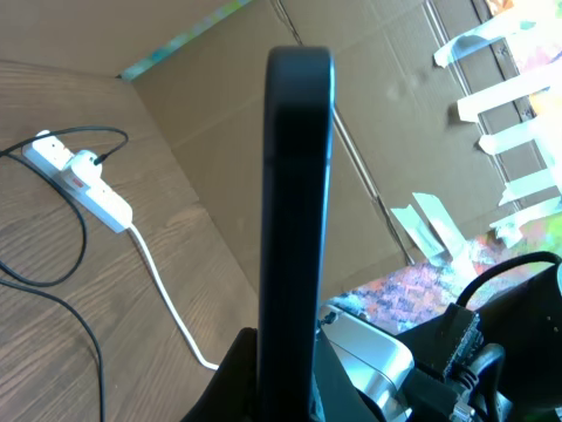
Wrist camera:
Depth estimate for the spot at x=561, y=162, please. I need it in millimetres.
971 mm from the camera.
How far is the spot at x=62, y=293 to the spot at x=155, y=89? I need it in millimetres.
approx 680 mm
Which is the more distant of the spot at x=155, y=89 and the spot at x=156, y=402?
It would be the spot at x=155, y=89.
